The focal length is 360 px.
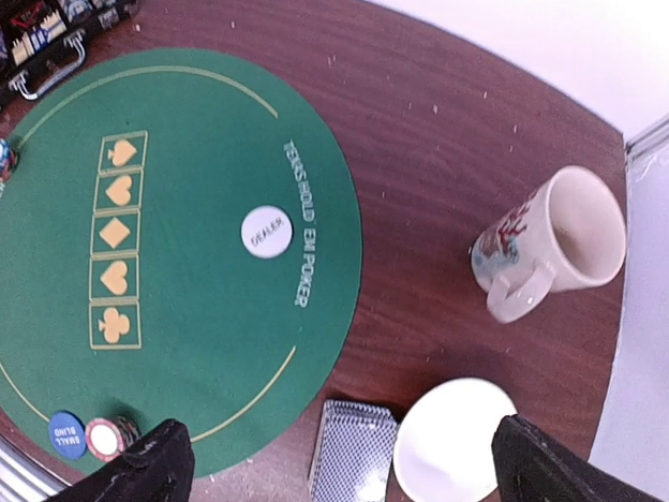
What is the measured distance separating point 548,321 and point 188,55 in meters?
0.524

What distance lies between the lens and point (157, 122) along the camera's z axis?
13.74 inches

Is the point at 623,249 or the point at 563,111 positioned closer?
the point at 623,249

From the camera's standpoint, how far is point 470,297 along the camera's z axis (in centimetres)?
34.8

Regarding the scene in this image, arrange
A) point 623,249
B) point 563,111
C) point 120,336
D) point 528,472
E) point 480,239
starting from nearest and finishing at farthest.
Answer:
point 528,472 < point 623,249 < point 120,336 < point 480,239 < point 563,111

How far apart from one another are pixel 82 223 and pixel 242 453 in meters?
0.275

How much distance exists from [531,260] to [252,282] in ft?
0.771

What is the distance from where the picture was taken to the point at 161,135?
13.61 inches

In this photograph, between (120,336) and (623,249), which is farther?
(120,336)

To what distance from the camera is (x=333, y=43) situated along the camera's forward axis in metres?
0.406

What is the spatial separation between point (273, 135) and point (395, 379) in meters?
0.269

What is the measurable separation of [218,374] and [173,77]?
330 mm

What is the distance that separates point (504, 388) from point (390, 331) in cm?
14.0

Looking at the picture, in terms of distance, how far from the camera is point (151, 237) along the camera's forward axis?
32.0 centimetres

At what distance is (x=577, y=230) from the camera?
0.279 m

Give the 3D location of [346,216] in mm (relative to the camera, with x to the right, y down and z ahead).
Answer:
(12, -33, 349)

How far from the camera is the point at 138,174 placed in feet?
1.091

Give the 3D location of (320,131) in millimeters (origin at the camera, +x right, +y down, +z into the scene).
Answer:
(-15, -125, 368)

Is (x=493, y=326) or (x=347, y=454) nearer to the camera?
(x=347, y=454)

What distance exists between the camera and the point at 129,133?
0.342m

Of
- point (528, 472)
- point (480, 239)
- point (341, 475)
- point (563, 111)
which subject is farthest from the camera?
point (563, 111)

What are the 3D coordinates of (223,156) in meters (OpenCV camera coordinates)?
(-0.112, -0.096, 0.349)

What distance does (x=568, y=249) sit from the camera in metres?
0.289
